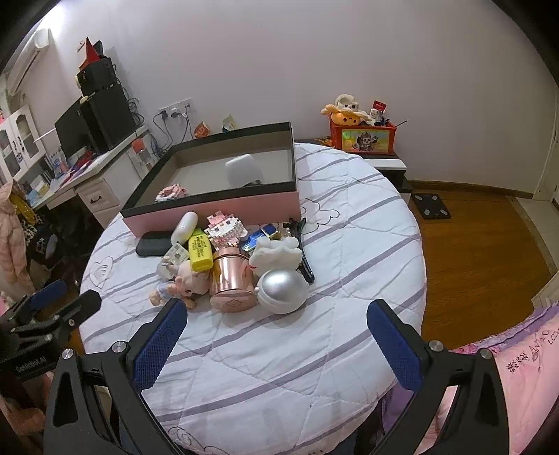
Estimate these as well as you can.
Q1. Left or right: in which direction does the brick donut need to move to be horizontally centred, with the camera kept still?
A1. right

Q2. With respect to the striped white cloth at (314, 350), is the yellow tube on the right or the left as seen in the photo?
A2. left

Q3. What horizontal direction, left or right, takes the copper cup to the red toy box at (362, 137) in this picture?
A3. right

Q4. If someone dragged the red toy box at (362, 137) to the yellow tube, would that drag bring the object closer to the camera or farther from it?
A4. closer

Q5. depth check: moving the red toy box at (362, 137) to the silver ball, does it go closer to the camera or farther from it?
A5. closer

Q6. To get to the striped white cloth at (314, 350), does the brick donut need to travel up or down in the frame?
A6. down

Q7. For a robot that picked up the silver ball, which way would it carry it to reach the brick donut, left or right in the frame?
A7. left

